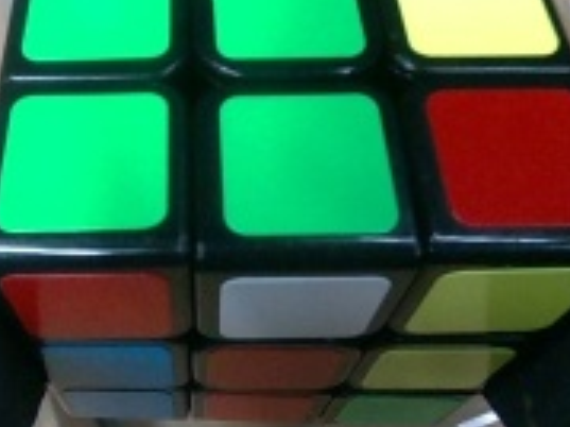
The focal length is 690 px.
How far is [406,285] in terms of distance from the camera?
0.069 metres

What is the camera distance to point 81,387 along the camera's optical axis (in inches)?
3.65

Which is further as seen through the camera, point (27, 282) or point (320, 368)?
point (320, 368)

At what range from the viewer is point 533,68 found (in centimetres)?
7.4

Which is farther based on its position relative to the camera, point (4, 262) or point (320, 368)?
point (320, 368)

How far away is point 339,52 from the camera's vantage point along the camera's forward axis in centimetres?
7.3

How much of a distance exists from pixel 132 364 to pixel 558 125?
0.055m

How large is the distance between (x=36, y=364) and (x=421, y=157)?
5.3cm

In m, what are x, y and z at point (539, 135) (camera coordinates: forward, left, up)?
(0.071, -0.024, 0.008)

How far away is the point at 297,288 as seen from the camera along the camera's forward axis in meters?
0.068

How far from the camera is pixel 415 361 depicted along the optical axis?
87 mm

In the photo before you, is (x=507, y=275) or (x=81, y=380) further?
(x=81, y=380)

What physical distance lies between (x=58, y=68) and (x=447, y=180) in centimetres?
4.0

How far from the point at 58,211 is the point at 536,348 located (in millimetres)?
57

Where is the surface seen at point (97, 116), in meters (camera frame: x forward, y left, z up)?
(0.067, 0.019, 0.010)

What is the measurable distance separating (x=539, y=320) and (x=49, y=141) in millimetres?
54

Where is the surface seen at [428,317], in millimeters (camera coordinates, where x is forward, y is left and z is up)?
(76, -15, -11)

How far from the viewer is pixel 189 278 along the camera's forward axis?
0.065 metres

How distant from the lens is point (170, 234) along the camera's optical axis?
62mm

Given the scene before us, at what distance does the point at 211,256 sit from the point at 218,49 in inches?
0.90

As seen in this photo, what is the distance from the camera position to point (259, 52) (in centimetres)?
7.2
